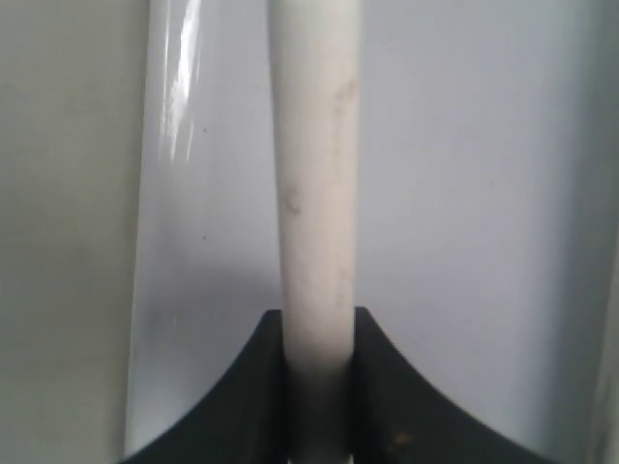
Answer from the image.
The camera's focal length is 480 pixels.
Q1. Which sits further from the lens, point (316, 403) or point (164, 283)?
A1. point (164, 283)

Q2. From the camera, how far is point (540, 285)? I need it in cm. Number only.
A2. 12.7

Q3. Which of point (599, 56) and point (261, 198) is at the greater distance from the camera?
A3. point (261, 198)

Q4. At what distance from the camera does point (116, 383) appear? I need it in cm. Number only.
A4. 19.4

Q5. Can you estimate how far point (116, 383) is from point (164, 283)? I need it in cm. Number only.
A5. 5.6

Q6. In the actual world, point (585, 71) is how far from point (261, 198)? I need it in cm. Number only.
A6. 9.6

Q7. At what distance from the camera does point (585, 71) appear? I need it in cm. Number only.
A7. 11.7

